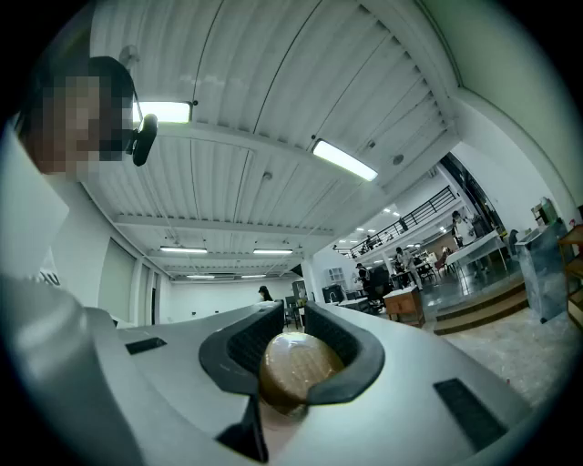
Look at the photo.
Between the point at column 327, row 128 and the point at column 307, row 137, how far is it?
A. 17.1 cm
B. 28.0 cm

B

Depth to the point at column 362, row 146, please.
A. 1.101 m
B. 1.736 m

B

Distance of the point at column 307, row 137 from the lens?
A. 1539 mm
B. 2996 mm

A

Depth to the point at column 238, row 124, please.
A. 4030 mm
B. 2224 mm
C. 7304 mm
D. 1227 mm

D

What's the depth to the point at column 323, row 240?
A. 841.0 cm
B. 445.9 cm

B

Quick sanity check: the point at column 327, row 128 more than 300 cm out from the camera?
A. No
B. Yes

A

